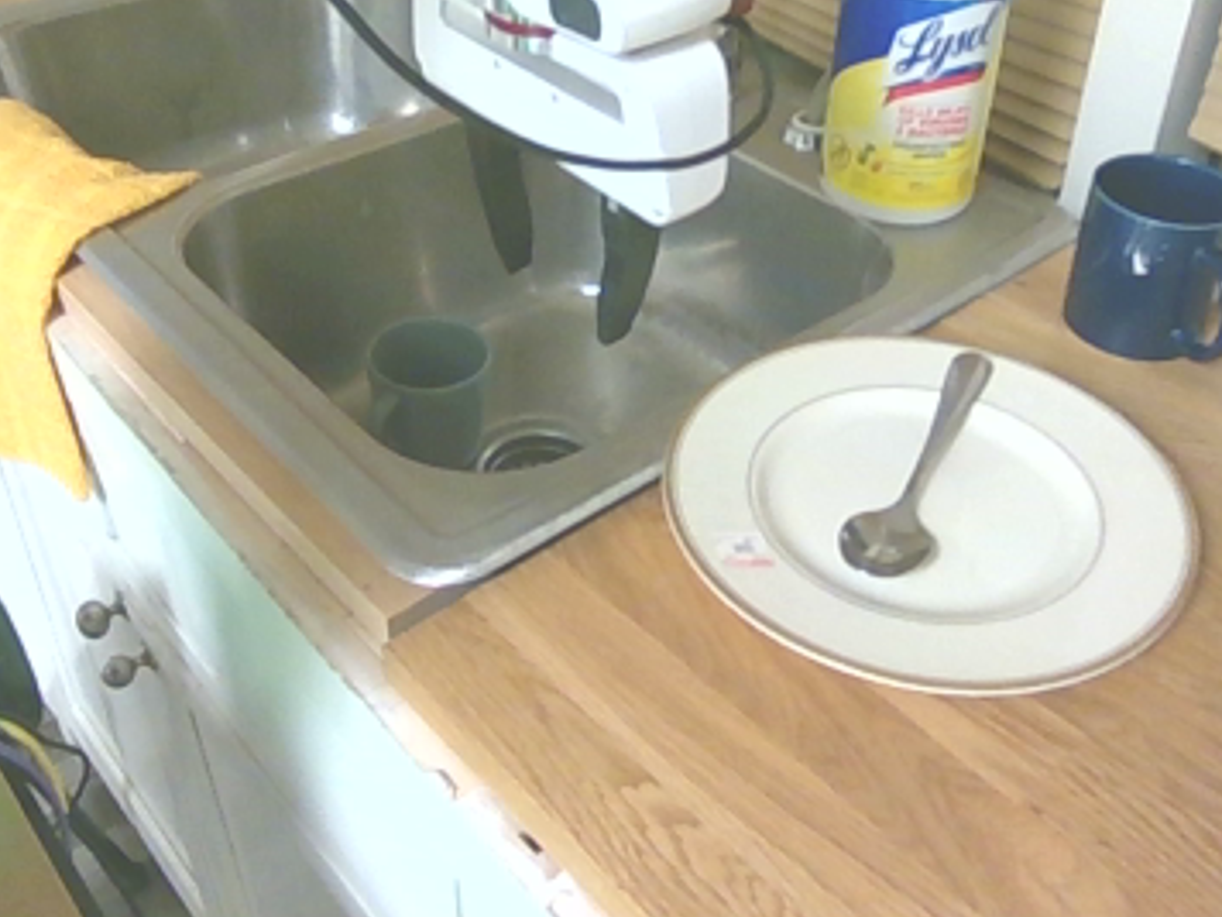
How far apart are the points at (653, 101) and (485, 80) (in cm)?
13.3
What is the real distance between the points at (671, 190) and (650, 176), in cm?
1.1
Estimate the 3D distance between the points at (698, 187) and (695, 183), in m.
0.003
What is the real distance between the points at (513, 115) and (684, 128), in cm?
11.4
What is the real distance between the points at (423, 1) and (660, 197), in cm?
18.6
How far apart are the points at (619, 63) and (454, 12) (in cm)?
14.3
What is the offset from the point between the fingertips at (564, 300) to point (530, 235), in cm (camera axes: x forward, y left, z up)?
1.9, 1.9, 3.6
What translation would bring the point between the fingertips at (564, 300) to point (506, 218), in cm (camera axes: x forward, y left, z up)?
0.2, 3.1, 4.4
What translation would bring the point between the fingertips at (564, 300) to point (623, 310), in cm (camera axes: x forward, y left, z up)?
-4.5, -2.9, -0.7
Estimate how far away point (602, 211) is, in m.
0.627
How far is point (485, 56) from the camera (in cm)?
64.5
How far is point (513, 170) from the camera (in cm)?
70.1
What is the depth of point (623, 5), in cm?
53.4
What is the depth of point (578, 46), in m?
0.562
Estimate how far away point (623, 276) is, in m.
0.648
